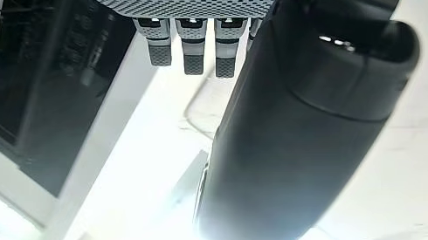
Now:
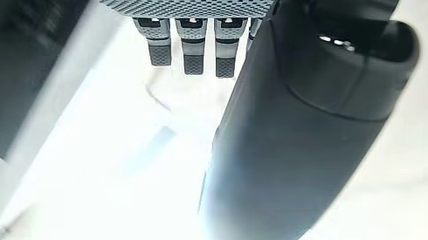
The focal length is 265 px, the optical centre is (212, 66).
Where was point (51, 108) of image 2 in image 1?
[95, 145]
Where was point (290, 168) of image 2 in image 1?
on the gripper
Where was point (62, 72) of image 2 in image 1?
[104, 109]
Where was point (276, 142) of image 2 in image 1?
on the gripper
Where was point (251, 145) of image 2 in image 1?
on the gripper
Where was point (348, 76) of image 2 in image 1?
on the gripper
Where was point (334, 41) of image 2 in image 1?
on the gripper
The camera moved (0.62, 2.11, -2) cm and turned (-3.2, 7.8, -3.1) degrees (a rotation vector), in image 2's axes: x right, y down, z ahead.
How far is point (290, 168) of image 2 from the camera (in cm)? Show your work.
Match in image 1: it moves with the camera, so can't triangulate
Depth by eye ≈ 7.5 cm
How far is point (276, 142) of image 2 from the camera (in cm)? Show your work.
Match in image 1: it moves with the camera, so can't triangulate
Depth by eye ≈ 7.3 cm
